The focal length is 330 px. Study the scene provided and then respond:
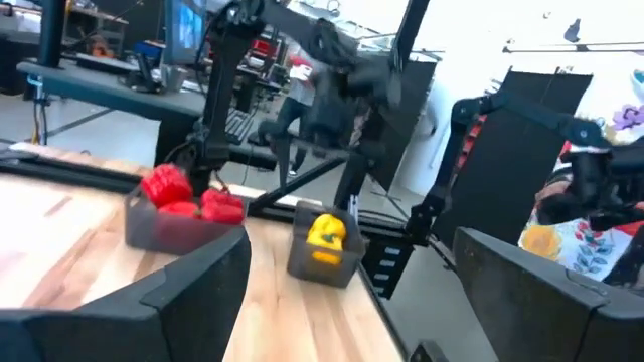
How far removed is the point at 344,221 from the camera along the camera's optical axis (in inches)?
30.17

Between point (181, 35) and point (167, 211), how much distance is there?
71.1 cm

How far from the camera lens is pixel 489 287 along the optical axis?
86 millimetres

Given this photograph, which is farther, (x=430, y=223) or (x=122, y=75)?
(x=122, y=75)

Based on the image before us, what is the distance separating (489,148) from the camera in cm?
300.9

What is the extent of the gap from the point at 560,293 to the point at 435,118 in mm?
5132

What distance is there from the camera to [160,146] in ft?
3.276

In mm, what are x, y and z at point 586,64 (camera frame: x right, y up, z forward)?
(2630, 1207, 3242)

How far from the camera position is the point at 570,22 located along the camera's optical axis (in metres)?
3.561

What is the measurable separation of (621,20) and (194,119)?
4.186 metres

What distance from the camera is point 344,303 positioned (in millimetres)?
585

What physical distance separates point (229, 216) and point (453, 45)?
4.904m

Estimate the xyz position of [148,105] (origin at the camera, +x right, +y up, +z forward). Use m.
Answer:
(-0.511, 0.231, 0.938)

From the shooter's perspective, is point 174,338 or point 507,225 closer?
point 174,338

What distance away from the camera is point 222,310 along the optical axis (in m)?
0.083

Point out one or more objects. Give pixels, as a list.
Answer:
- clear basket (324,258)

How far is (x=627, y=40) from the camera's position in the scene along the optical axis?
310.3 centimetres

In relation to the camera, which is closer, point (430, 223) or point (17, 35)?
point (430, 223)
